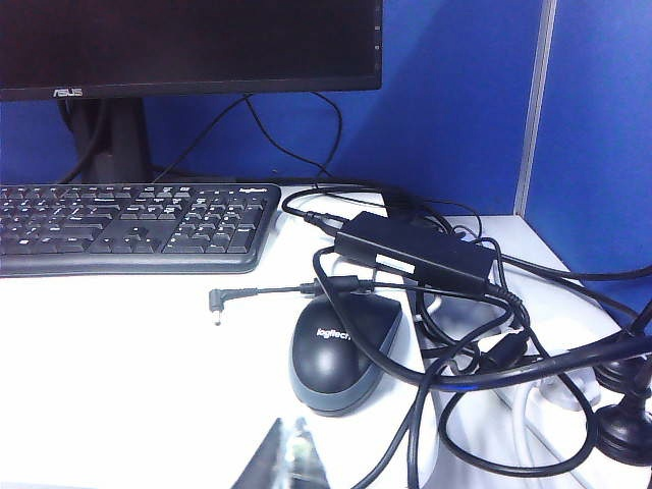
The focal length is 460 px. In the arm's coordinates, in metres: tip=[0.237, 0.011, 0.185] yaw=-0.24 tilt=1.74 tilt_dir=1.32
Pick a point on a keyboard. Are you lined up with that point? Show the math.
Keyboard: pixel (198, 228)
Going straight down, the gripper lands: below the picture
Offset right in the picture ≈ -0.128 m
Offset up in the picture ≈ 0.333 m
Picture right, in the arm's axes = (cos(yaw), sin(yaw)) = (cos(-0.24), sin(-0.24)) = (0.971, -0.238)
Picture up, in the arm's axes = (-sin(yaw), cos(yaw)) = (0.238, 0.971)
Move = offset right × picture right + offset up × picture up = -0.128 × (0.971, -0.238) + 0.333 × (0.238, 0.971) = (-0.045, 0.354) m
Target = tip + move = (0.237, 0.011) + (-0.045, 0.354) = (0.192, 0.365) m
Length of the move = √((-0.045)² + 0.354²) = 0.357 m
Lined up (within 0.02 m)? 0.357 ≥ 0.02, so no
